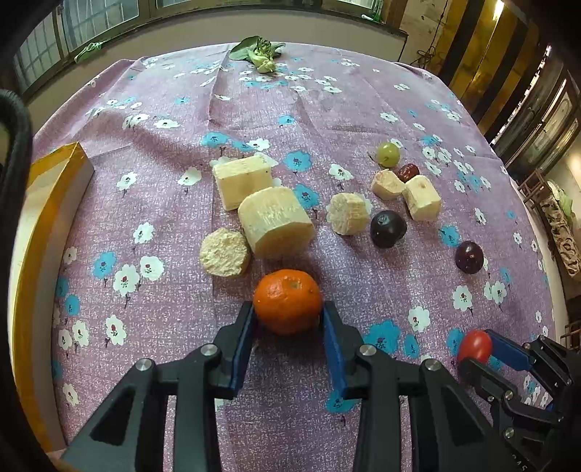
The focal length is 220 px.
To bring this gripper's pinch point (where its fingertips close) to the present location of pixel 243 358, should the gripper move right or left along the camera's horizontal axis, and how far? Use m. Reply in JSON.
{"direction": "left", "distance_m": 0.018}

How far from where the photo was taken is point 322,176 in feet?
0.560

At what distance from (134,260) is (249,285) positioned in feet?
0.281

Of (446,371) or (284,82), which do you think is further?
(284,82)

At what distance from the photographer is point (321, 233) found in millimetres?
152

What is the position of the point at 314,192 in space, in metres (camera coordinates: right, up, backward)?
(0.021, 0.043, -0.165)

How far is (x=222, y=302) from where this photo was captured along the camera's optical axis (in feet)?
0.416

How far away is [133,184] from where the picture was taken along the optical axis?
0.157 m

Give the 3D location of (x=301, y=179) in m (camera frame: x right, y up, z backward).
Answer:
(0.011, 0.056, -0.170)

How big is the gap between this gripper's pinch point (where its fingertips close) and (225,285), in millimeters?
39

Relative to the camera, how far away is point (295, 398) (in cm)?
10.7

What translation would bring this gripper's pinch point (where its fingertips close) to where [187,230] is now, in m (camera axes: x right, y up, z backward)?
(-0.070, 0.049, -0.015)

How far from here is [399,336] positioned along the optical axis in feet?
0.412

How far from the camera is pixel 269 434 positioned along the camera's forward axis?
0.314 ft

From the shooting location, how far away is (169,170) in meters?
0.167

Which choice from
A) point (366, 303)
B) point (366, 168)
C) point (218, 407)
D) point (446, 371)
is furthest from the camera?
point (366, 168)

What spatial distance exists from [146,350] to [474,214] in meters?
0.325

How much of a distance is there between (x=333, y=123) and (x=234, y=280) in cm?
19.5

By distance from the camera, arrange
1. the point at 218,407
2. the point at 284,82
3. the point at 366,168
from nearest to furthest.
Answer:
1. the point at 218,407
2. the point at 366,168
3. the point at 284,82

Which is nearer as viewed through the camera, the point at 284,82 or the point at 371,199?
the point at 371,199

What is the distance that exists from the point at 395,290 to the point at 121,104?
1.448ft

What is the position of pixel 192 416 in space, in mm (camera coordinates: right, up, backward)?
(-27, -47, -46)

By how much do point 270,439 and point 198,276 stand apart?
0.362 ft

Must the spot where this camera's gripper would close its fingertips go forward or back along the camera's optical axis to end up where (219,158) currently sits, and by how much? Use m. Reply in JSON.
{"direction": "forward", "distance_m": 0.028}

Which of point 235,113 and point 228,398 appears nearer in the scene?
point 228,398

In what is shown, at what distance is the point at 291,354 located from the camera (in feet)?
0.388

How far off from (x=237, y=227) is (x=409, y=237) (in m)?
0.131
